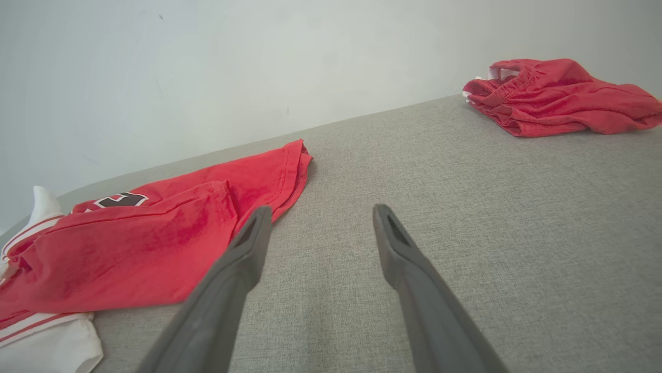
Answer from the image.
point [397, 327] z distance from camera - 15 cm
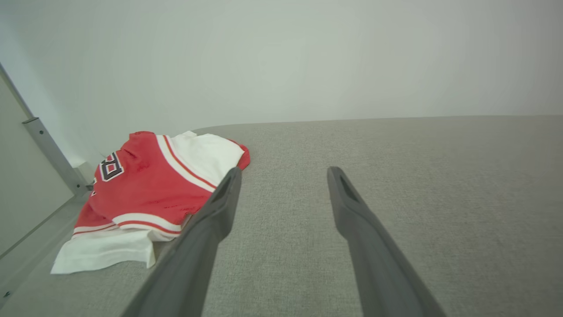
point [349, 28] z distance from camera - 54 cm
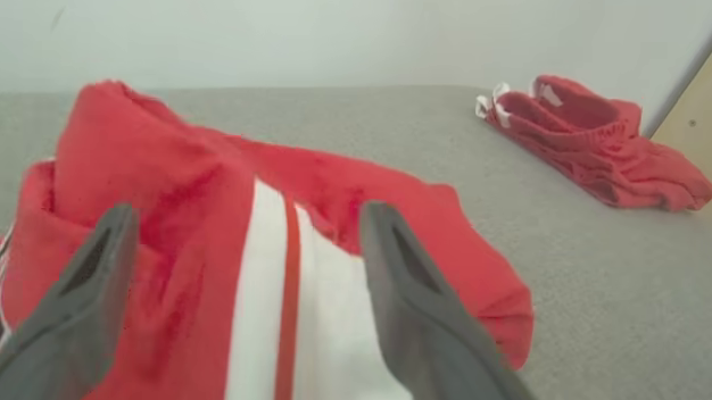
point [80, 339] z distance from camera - 7 cm
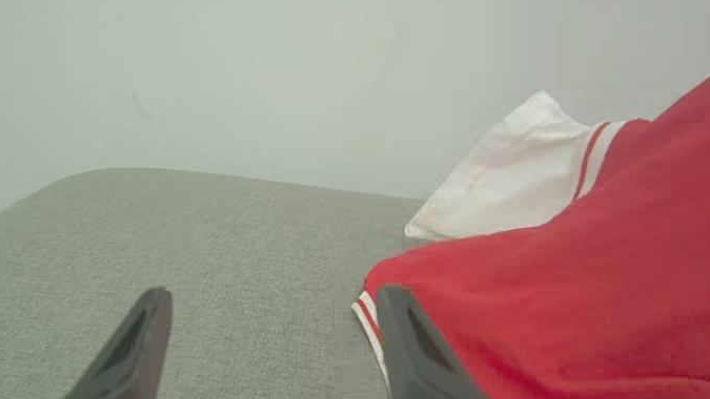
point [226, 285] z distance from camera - 32 cm
